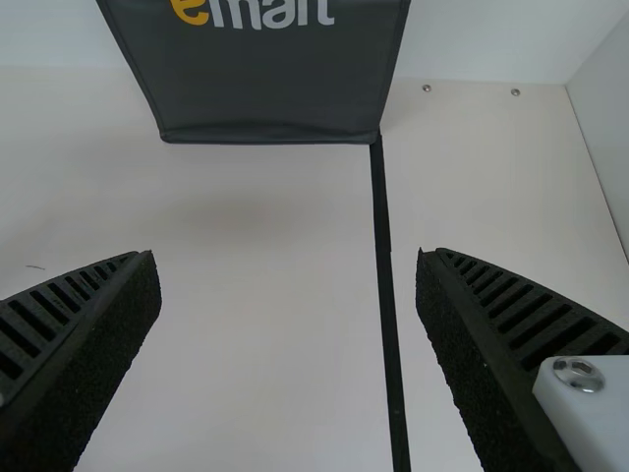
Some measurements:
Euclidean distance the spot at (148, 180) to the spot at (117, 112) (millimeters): 130
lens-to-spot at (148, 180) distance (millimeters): 499
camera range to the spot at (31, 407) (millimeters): 62
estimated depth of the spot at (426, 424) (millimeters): 392
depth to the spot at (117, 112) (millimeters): 544
